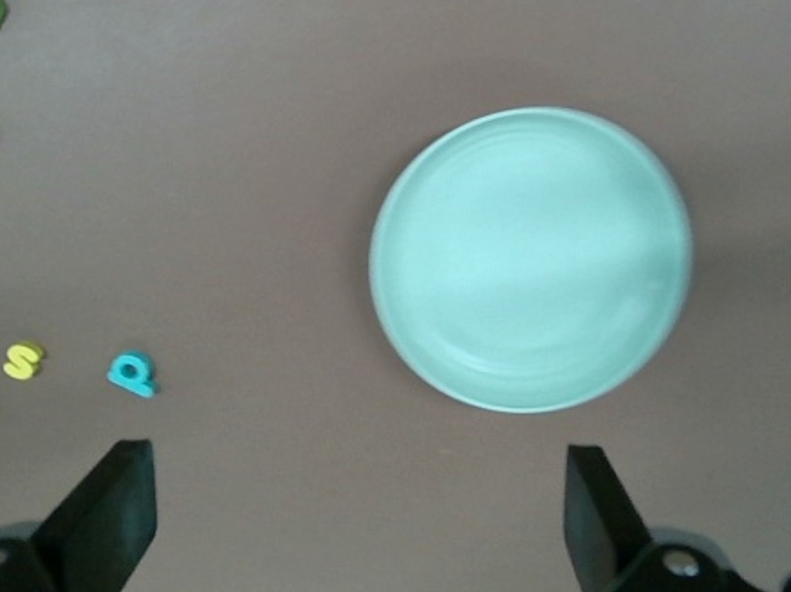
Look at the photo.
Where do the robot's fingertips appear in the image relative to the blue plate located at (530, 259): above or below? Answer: Below.
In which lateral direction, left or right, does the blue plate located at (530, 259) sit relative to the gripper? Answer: Right.
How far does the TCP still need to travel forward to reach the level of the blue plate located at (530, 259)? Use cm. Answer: 29.7 centimetres.
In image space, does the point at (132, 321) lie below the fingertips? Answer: No.
